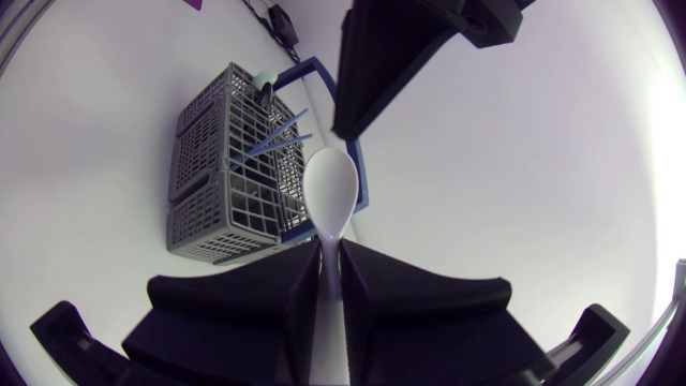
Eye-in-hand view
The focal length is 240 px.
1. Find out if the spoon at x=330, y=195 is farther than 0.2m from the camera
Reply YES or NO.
NO
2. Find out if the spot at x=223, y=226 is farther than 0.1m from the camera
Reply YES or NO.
YES
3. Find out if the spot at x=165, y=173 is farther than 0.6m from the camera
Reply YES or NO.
NO
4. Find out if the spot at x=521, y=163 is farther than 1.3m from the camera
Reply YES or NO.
NO
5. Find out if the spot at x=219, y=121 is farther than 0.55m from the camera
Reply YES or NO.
NO
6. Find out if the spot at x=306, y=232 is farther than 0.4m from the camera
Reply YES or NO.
NO
